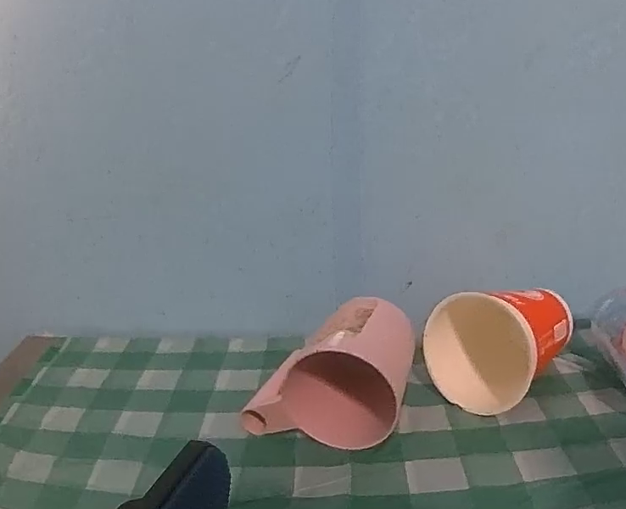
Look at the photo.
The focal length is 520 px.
The depth of pixel (209, 85) is 16.7 inches.
Seen from the camera, pixel (331, 94) lies at a depth of 16.5 inches.
The segment joining pixel (508, 469) and pixel (331, 94) has a length of 12.4 inches.
Pixel (423, 122) sits 16.4 inches from the camera.
Ranking pixel (206, 472) and pixel (321, 288) by depth, the farther comes out as pixel (321, 288).
From where the picture was taken, pixel (183, 30) is about 16.2 inches away.
